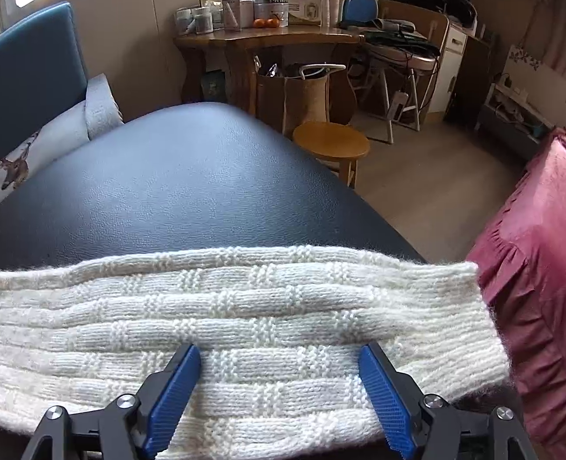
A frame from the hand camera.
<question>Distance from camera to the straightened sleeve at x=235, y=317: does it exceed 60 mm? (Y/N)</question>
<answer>Y</answer>
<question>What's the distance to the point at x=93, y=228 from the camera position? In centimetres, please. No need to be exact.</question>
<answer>Approx. 18 cm</answer>
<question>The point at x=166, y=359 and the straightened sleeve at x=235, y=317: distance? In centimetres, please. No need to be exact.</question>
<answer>Approx. 4 cm</answer>
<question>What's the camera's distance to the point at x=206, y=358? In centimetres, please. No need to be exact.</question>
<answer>Approx. 11 cm</answer>
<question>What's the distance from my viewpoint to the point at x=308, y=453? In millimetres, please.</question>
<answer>Approx. 83 mm</answer>
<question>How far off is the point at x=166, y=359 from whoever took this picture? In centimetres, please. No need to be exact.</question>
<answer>Approx. 11 cm</answer>
